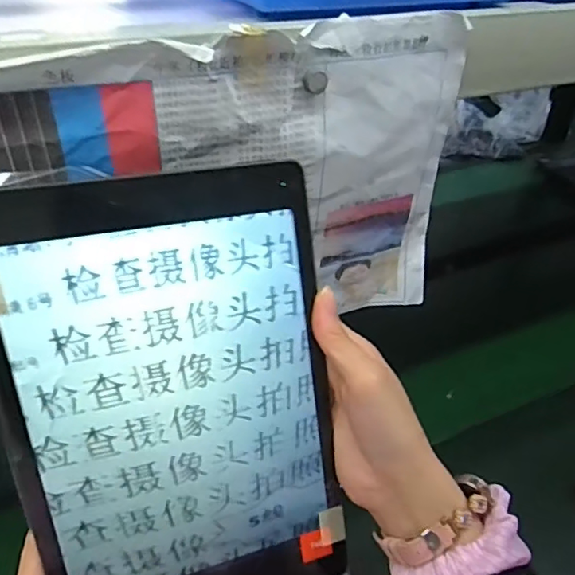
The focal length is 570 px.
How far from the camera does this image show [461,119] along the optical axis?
1.413m

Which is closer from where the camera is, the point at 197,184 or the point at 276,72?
the point at 197,184

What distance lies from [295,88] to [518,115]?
1427 mm

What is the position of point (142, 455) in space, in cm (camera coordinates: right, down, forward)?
(-7.6, 8.8, 29.1)

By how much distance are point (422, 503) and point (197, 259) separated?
177mm

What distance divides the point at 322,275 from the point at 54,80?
0.710 feet

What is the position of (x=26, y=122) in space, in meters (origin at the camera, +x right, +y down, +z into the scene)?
(-0.123, -0.077, 0.283)

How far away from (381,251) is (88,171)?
23.4cm

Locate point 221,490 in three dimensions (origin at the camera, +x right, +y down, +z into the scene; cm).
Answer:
(-3.7, 11.4, 30.8)

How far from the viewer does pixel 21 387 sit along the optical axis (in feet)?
0.884

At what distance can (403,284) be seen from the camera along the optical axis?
0.459 m

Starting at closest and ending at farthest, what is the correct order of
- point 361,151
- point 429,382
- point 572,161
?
point 361,151 < point 429,382 < point 572,161

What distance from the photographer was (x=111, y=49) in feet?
0.905

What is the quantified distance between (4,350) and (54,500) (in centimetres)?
7.9

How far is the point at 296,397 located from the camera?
318 mm

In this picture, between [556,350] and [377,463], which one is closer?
[377,463]

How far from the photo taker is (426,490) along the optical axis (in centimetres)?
29.4

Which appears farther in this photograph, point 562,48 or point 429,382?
point 429,382

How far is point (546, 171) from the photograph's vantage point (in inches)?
57.61

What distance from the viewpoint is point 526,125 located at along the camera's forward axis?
1563mm

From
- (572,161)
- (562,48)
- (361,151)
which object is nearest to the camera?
(361,151)

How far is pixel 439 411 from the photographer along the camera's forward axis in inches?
28.91

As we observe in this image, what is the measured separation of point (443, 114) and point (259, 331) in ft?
0.651
